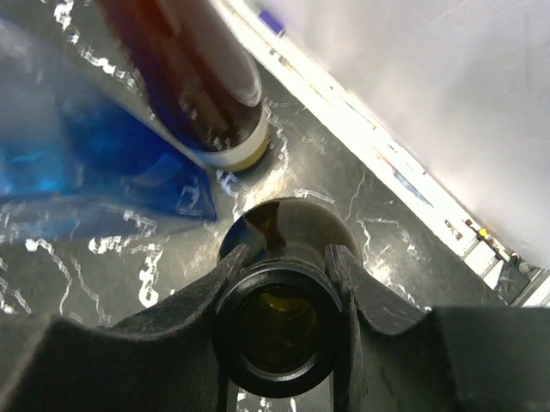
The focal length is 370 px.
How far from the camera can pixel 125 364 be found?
0.049 metres

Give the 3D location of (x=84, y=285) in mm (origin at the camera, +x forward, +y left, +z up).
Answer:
(376, 182, -77)

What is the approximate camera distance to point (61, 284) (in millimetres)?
377

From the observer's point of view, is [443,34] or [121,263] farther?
[121,263]

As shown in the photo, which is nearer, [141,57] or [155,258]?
[141,57]

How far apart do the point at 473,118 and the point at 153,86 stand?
21.9cm

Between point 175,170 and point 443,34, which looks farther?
point 175,170

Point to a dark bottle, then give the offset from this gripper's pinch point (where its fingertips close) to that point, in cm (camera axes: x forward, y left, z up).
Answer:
(278, 326), offset (-4.1, 0.6, -1.6)

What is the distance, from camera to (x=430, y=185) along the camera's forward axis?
1.291 feet

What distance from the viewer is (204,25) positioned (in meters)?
0.168

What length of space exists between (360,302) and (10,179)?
10.4 cm

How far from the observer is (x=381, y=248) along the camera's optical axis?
14.52 inches

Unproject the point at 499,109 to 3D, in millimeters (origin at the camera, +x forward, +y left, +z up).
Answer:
(232, -148, 64)

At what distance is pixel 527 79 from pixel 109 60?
0.371 metres

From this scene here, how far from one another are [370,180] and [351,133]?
0.054 meters

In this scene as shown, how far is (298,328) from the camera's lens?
10.7 centimetres

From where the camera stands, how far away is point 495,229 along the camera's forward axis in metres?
0.377

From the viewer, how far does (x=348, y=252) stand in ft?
0.432
